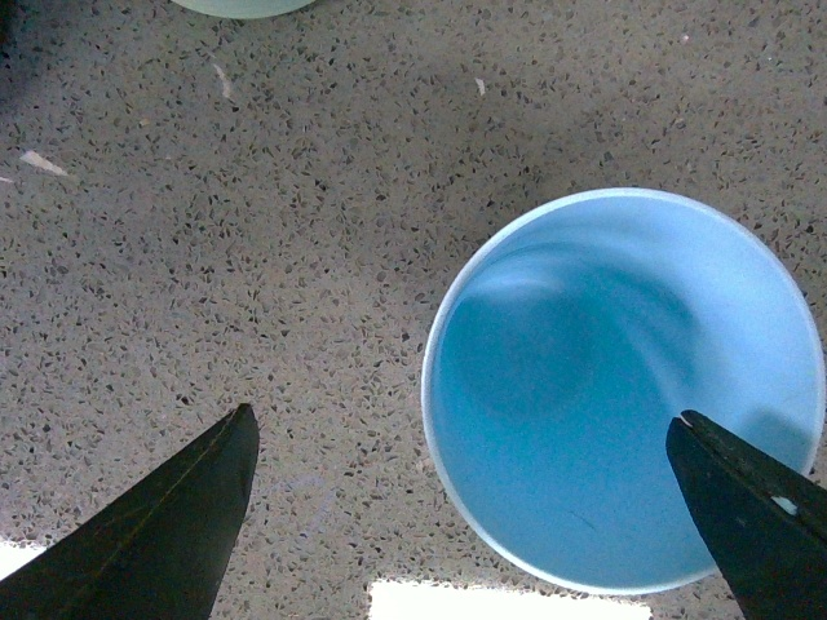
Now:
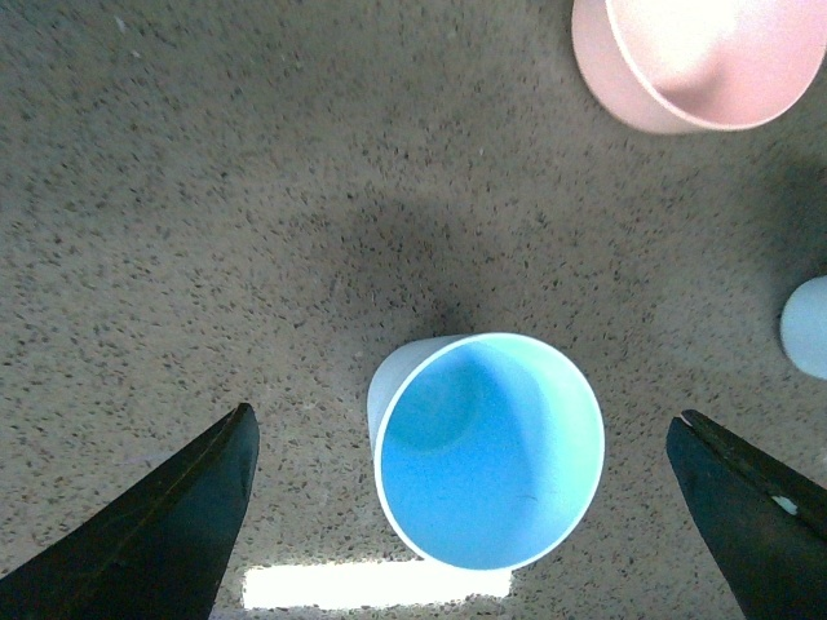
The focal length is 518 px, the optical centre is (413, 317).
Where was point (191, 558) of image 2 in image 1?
on the gripper
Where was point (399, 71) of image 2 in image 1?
[807, 122]
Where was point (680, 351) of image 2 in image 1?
out of view
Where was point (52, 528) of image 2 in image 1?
out of view
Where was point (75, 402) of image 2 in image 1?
[423, 522]
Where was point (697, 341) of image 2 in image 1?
out of view
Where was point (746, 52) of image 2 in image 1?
out of view
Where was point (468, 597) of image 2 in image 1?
out of view
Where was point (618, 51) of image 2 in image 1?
out of view
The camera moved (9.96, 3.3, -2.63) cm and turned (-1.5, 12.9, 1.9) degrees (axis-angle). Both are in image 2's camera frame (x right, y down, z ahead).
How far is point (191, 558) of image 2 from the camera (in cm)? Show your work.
In image 1: it moves with the camera, so can't triangulate
Depth ≈ 7.7 cm
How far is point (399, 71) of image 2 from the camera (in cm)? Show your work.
In image 1: (807, 122)
Lens distortion: small
Without the rotation = (807, 122) rotated by (1.5, -12.9, -1.9) degrees = (644, 122)
Shift in x = 644 − 399 = 245 px
Pixels from centre = 644 − 413 = 231 px
Depth = (focal length × move right − pixels from centre × move ahead) ÷ shift = (518 × 9.96 − 231 × (-2.63)) ÷ 245 = (5159.28 − (-607.53)) ÷ 245 = 5766.81 ÷ 245 = 23.5 cm
